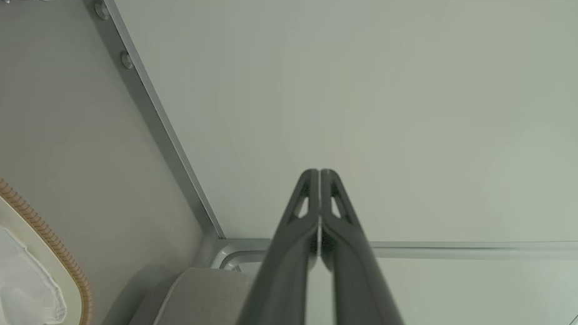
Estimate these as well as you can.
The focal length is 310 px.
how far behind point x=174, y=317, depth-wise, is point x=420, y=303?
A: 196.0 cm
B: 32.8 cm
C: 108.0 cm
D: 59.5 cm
B: 32.8 cm
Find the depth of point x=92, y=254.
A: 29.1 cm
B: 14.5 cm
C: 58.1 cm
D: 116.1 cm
C: 58.1 cm
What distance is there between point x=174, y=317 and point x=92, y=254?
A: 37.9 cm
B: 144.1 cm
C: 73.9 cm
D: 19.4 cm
D: 19.4 cm
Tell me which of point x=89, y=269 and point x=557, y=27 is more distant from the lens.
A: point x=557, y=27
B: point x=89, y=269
B: point x=89, y=269
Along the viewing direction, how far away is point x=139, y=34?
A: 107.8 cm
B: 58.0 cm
B: 58.0 cm
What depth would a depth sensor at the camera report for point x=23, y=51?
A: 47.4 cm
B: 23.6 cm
A: 47.4 cm
